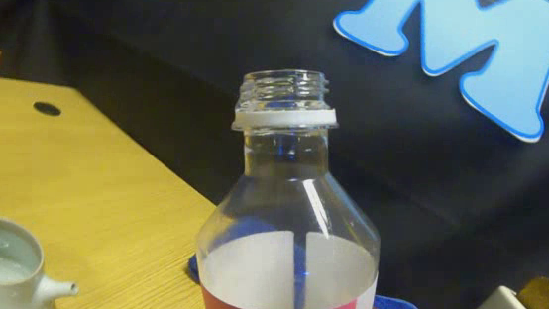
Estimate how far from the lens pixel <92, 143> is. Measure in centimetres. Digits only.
43.0
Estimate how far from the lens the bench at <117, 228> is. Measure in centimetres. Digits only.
28.2
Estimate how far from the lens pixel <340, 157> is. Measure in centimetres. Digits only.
39.0
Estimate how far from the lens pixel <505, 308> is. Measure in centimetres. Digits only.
23.7
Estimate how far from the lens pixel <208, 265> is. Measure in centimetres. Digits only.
9.0
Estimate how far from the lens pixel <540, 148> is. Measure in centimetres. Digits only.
31.0
